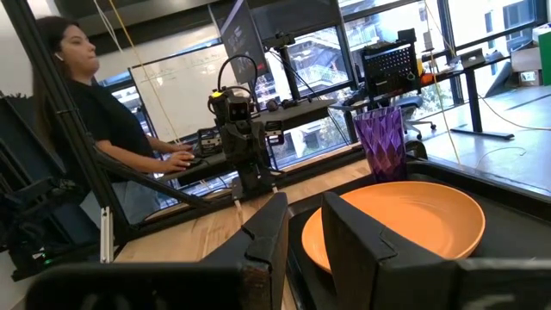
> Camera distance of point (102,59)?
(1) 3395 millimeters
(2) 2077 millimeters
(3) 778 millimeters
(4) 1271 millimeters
1
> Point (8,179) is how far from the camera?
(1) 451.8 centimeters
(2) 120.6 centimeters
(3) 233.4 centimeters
3
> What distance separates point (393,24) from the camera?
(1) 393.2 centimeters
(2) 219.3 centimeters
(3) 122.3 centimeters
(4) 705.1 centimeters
1
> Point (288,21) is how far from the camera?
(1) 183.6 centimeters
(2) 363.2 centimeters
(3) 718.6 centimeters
2
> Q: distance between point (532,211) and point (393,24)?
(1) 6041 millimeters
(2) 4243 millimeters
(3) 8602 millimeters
2
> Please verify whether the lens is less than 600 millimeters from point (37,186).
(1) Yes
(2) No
2
